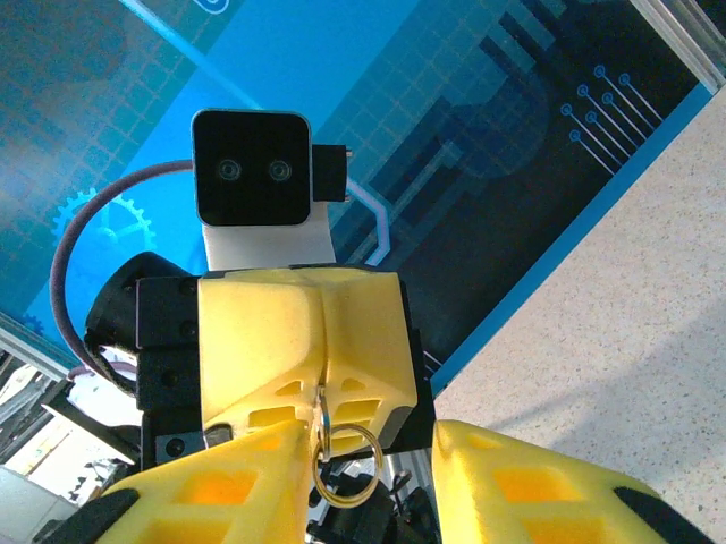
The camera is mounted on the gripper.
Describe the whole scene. Two yellow gripper fingers reach in from the bottom edge, close to a metal ring hanging by another yellow gripper. A black module with two lenses is mounted beyond it, and a dark cable curves to the left. Behind are a blue panel printed with gears and circuit lines and a pale speckled surface.
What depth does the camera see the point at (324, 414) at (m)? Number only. 0.096
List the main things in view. Yellow gripper parts, metal ring, black camera module, cable, blue printed panel, speckled surface
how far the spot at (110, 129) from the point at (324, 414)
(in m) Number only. 0.720
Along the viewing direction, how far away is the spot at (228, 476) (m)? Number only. 0.072
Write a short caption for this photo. Yellow gripper fingers near a metal ring, with another yellow gripper and a black camera beyond.
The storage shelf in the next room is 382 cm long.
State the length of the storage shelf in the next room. The storage shelf in the next room is 382 cm long.
